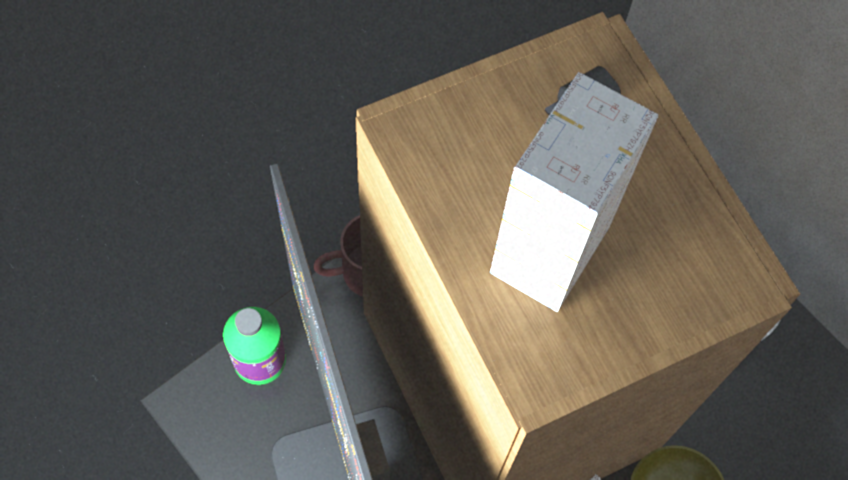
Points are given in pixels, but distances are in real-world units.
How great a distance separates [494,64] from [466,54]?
1677 millimetres

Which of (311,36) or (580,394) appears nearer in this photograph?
(580,394)

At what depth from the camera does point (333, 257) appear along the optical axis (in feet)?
4.732

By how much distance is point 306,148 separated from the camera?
259.9cm

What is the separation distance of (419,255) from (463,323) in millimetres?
88

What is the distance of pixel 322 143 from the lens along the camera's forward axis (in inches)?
102.57

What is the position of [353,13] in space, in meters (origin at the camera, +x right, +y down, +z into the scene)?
(-0.167, -0.538, 2.748)

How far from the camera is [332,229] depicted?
2521 millimetres

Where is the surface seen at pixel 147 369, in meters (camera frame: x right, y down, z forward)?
(-0.569, 0.266, 2.381)

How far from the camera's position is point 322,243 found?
8.225ft

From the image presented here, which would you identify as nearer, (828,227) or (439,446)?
(439,446)

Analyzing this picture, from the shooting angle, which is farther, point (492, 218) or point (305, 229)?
point (305, 229)

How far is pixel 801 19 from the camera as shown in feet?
4.398

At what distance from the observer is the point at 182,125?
2.612 m

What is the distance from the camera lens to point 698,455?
141.1cm

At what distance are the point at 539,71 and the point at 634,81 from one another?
87mm

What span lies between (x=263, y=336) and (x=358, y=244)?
0.731 feet
